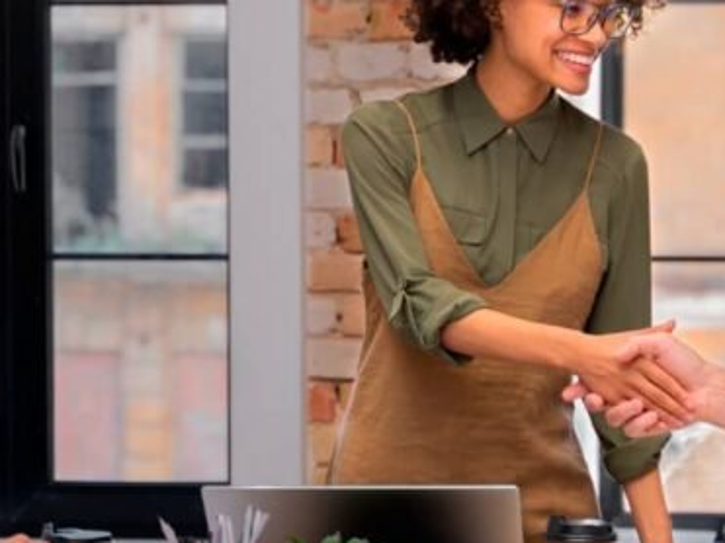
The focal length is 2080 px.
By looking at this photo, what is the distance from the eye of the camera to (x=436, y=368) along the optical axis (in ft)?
9.48

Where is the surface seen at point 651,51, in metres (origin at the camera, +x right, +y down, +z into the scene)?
(0.57, -0.44, 4.09)

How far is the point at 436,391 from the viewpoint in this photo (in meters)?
2.89

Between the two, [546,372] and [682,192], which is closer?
[546,372]

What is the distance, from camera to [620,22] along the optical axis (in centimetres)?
293

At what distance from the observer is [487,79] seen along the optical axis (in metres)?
3.00

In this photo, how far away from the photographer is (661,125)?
13.4 feet

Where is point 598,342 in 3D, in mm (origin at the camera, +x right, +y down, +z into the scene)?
(313, 94, 2733)

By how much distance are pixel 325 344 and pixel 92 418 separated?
609 mm

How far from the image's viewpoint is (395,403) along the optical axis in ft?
9.52

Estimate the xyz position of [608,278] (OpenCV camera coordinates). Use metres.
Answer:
(0.35, 0.01, 2.92)

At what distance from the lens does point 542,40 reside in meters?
2.90

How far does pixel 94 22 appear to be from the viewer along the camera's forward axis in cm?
424

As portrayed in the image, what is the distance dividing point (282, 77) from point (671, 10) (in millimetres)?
804

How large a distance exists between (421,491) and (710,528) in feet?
6.23

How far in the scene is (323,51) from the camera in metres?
3.90

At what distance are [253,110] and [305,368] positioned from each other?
487 millimetres

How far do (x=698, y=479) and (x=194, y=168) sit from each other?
1.19 m

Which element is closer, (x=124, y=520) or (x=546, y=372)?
(x=546, y=372)

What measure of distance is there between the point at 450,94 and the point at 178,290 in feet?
4.41

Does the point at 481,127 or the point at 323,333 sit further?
the point at 323,333
